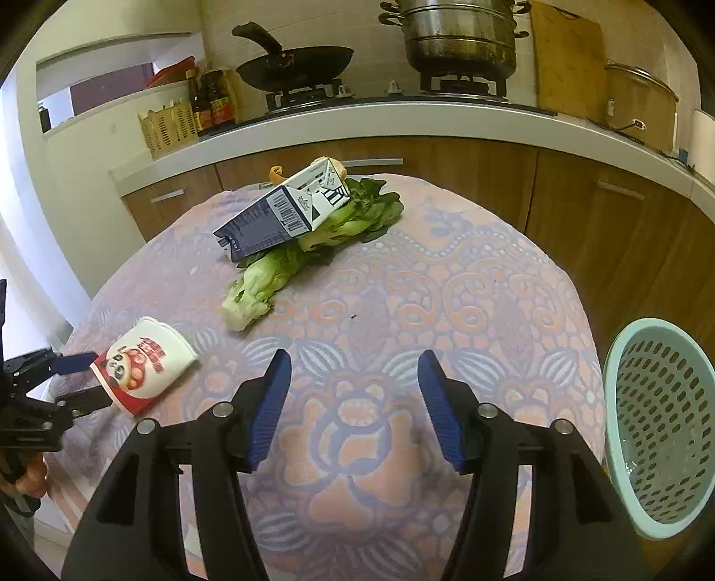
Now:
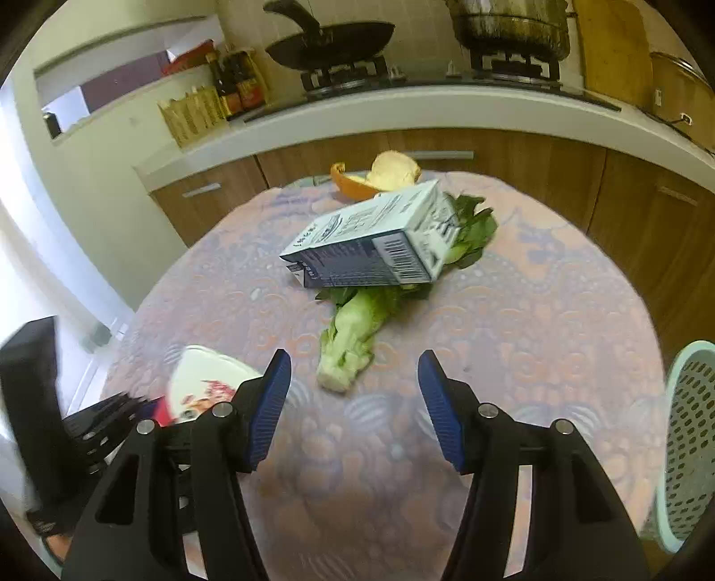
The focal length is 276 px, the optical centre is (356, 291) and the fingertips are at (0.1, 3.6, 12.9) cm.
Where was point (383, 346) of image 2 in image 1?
[284, 300]
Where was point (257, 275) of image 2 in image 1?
[197, 256]
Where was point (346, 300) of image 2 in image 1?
[255, 261]
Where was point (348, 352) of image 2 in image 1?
[246, 294]
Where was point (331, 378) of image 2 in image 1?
[228, 311]
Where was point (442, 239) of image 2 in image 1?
[327, 201]
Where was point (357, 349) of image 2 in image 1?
[257, 296]
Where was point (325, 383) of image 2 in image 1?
[228, 323]
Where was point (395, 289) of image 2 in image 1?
[294, 250]
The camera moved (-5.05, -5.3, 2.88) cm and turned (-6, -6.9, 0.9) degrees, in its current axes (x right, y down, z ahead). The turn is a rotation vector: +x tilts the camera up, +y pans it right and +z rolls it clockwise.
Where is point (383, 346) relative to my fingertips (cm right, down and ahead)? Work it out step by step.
In image 1: (284, 300)
Lens distortion: small
Without the rotation = (284, 300) rotated by (6, 6.9, -0.9) degrees = (318, 272)
Parallax in y = 272 - 346 = -74 px
Pixels from centre = 272 - 291 = -19 px
Depth = (focal length * move down - pixels from centre * move ahead) / parallax = (276 * (-5.3) - (-19) * 2.88) / (-74) = (-1462.8 - (-54.72)) / (-74) = -1408.08 / (-74) = 19.0 cm
Right of the camera = (x - centre x) * depth / focal length = (383 - 356) * 19.0 / 276 = 1.9 cm
Down from the camera = (y - centre y) * depth / focal length = (346 - 291) * 19.0 / 276 = 3.8 cm
Offset = (right, down, depth) - fingertips = (1.9, 3.8, 19.0) - (0.1, 3.6, 12.9) = (1.8, 0.2, 6.1) cm
Is that point where the fingertips would close? no
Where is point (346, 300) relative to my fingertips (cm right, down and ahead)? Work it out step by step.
In image 1: (255, 261)
Lens distortion: small
Without the rotation = (255, 261) rotated by (6, 6.9, -0.9) degrees = (289, 234)
Parallax in y = 234 - 300 = -66 px
Pixels from centre = 234 - 291 = -57 px
Depth = (focal length * move down - pixels from centre * move ahead) / parallax = (276 * (-5.3) - (-57) * 2.88) / (-66) = (-1462.8 - (-164.16)) / (-66) = -1298.64 / (-66) = 19.7 cm
Right of the camera = (x - centre x) * depth / focal length = (346 - 356) * 19.7 / 276 = -0.7 cm
Down from the camera = (y - centre y) * depth / focal length = (300 - 291) * 19.7 / 276 = 0.6 cm
Offset = (right, down, depth) - fingertips = (-0.7, 0.6, 19.7) - (0.1, 3.6, 12.9) = (-0.8, -3.0, 6.8) cm
Is that point where the fingertips would close? no
